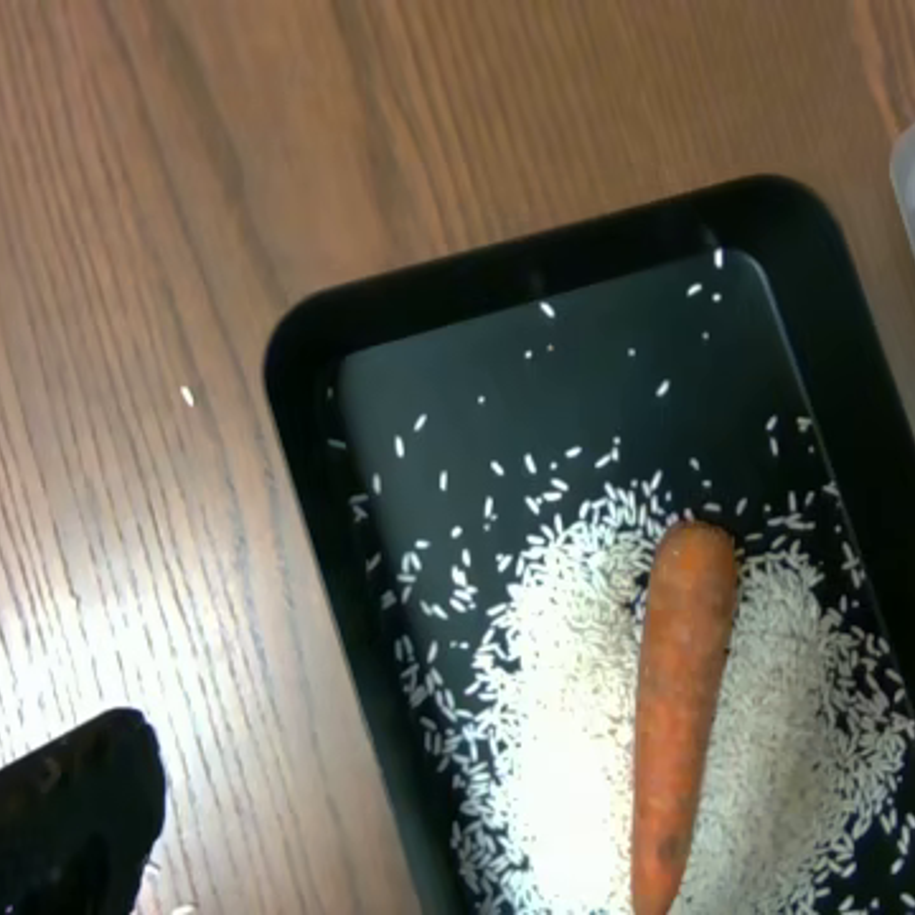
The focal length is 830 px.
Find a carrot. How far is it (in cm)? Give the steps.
Location: (695, 560)
Edges: (637, 714), (710, 724)
Span in pixels = √((710 - 637)² + (724 - 714)²) = 74 px
Actual span ≈ 2.3 cm
Depth = focal length · actual span / span in pixels = 830 · 2.3 / 74 = 25.8 cm
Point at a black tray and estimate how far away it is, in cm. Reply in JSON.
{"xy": [763, 339], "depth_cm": 29.6}
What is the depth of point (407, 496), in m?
0.276
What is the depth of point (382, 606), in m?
0.272
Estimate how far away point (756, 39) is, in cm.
30.8
